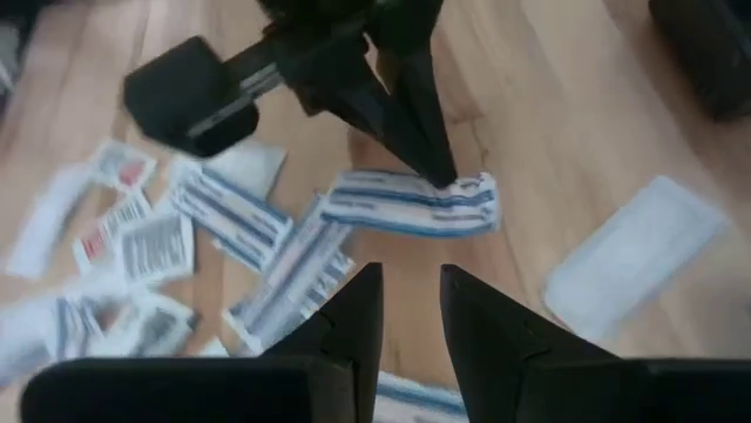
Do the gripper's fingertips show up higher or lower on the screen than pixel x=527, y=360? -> higher
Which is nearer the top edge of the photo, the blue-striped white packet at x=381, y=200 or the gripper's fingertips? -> the blue-striped white packet at x=381, y=200
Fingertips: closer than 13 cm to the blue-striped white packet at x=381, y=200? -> yes
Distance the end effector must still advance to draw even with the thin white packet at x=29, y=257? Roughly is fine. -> approximately 0.14 m
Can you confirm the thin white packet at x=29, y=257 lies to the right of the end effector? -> no
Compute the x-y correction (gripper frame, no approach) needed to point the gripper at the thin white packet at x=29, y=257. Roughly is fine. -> left: 0.26 m and down: 0.07 m
